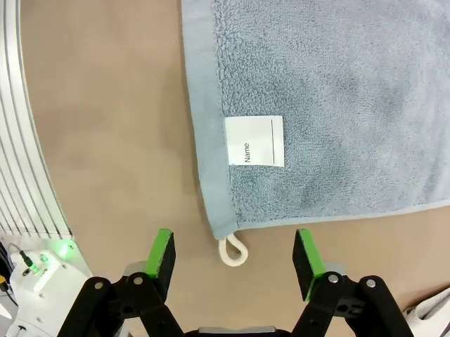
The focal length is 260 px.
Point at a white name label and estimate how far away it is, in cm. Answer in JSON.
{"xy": [254, 140], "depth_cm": 15.1}
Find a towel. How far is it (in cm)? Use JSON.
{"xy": [337, 92], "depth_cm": 13.6}
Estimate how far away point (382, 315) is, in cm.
7.0
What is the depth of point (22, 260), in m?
0.367
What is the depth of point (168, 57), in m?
0.130
